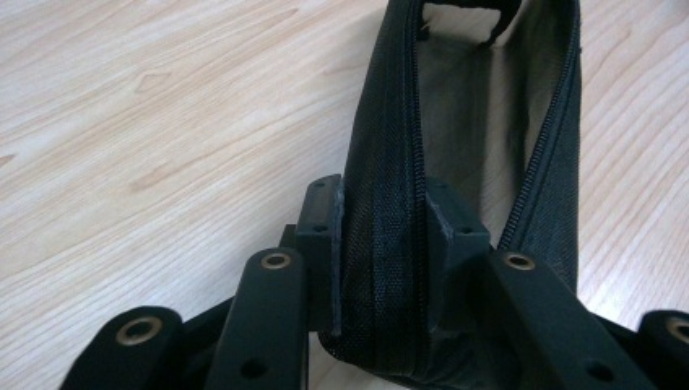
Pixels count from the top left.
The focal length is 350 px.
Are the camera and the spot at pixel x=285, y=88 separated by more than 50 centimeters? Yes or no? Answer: No
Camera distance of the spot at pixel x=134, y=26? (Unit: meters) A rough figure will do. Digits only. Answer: 0.22
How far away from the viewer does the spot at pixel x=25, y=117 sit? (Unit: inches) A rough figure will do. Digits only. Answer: 7
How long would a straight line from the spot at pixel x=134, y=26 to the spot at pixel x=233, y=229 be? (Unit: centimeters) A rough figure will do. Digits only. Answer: 16
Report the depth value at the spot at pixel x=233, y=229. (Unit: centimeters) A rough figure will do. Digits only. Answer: 16
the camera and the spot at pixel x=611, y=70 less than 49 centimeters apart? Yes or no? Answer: Yes
